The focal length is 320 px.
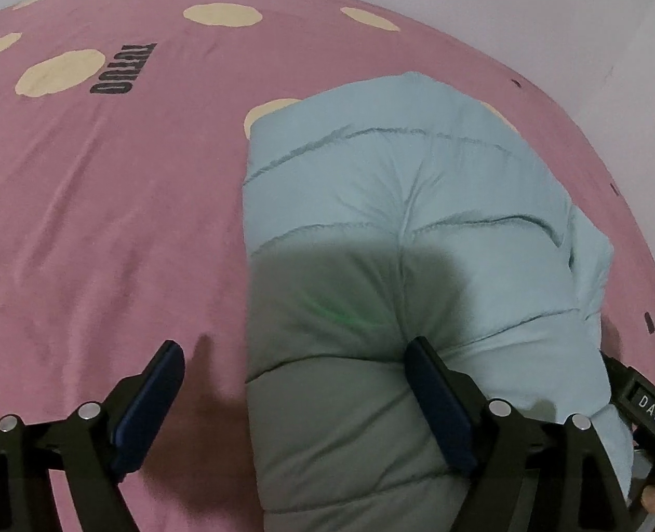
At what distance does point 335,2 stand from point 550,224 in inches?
21.58

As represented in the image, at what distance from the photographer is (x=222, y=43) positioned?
26.6 cm

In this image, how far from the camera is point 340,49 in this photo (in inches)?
12.68

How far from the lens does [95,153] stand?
16.2 cm

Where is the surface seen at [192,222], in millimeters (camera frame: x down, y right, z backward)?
(-24, -73, -161)

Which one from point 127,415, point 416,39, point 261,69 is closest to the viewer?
point 127,415

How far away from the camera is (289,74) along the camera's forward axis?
0.260 m

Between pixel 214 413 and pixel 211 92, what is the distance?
9.15 inches

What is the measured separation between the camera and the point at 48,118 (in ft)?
0.529

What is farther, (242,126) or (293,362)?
(242,126)

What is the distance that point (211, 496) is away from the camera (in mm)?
100

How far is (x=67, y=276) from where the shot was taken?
0.400 feet

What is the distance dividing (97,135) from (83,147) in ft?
0.047

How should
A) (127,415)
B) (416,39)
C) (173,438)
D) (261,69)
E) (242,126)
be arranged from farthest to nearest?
(416,39)
(261,69)
(242,126)
(173,438)
(127,415)

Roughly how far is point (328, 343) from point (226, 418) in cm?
5.8

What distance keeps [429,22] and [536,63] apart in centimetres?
34.2

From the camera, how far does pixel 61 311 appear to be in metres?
0.113

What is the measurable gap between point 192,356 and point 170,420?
0.032m

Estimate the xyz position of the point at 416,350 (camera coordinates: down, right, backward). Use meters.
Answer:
(0.029, 0.031, -0.105)

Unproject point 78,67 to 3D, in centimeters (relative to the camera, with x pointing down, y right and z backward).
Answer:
(-20.1, -24.1, -19.7)

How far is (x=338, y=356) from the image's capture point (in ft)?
0.352

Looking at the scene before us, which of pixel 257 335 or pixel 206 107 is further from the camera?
pixel 206 107
